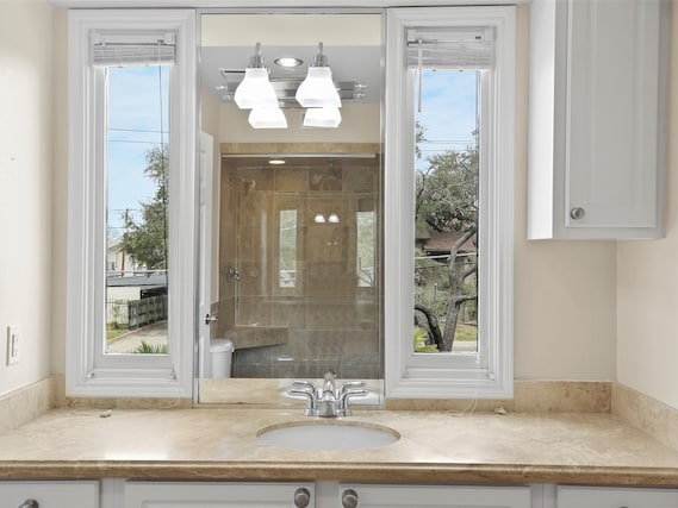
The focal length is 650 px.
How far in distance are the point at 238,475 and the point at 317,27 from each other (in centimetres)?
148

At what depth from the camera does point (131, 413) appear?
208cm

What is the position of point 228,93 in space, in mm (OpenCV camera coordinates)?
(-381, -553, 2226)

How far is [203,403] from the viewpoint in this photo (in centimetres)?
219

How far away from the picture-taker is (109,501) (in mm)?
1633

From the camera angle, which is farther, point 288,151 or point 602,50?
point 288,151

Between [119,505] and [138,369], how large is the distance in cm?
63

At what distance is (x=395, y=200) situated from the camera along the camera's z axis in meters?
2.17

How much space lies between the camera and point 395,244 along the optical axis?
2.16 meters

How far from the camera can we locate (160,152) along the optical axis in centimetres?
222

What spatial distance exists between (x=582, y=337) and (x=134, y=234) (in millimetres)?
1544

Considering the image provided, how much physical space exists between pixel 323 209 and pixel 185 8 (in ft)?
2.71

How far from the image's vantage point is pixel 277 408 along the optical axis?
85.7 inches

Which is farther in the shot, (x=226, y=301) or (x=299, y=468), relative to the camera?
(x=226, y=301)

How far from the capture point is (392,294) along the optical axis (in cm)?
217

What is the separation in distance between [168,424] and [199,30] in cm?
130

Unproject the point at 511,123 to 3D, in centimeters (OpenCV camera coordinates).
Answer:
(57, -43, 215)

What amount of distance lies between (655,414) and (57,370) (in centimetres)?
186

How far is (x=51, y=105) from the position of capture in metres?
2.15

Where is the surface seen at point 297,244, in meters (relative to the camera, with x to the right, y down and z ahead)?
(-0.14, -0.03, 2.17)

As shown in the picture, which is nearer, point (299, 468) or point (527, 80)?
point (299, 468)
